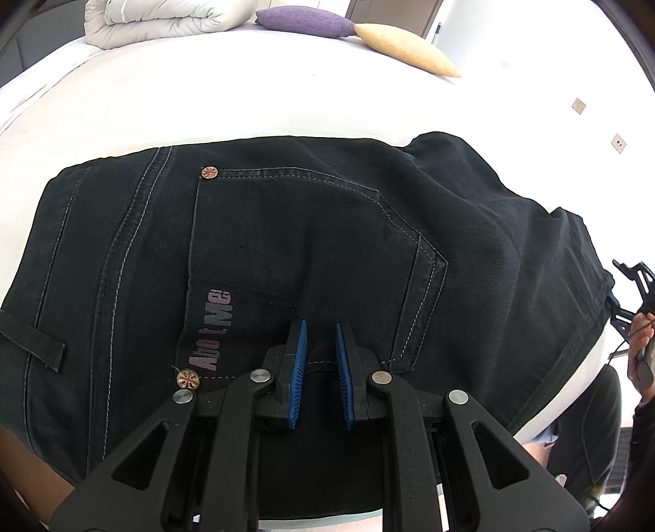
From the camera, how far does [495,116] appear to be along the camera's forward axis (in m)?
0.694

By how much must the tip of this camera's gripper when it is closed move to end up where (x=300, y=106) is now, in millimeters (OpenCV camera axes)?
(-29, -269, 194)

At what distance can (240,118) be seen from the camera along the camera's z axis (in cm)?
27.9

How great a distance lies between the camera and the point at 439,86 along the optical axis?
2.185ft

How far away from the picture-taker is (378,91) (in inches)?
17.40

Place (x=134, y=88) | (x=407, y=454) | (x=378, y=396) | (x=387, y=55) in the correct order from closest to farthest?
(x=407, y=454) < (x=378, y=396) < (x=134, y=88) < (x=387, y=55)

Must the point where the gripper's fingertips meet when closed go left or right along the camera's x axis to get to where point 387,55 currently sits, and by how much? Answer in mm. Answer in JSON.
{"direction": "right", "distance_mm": 277}

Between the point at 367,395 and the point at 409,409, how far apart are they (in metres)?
0.017

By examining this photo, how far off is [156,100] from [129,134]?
0.356 ft

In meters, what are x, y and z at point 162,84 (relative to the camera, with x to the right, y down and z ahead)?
(-0.293, -0.337, 0.317)

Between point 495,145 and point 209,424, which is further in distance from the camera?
point 495,145

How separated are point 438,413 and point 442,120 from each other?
56.8cm

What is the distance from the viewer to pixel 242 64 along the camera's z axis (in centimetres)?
40.8

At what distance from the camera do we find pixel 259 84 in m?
0.352

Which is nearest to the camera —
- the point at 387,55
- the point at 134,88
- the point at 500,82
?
the point at 134,88

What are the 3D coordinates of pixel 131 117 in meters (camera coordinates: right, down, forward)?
(-0.278, -0.219, 0.250)

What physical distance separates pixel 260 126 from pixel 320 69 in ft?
1.111

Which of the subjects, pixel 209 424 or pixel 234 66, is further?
pixel 234 66

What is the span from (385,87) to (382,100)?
0.358 feet

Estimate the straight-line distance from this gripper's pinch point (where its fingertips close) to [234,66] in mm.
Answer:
558

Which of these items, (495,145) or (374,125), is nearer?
(374,125)

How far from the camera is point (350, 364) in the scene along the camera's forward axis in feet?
0.299

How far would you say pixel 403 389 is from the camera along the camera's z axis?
0.074m

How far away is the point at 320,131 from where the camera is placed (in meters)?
0.293

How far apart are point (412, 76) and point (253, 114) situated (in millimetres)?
668

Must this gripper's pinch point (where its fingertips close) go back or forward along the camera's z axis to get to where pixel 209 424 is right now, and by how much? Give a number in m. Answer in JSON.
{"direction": "back", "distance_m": 0.067}

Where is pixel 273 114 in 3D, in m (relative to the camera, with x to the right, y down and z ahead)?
(-0.063, -0.203, 0.297)
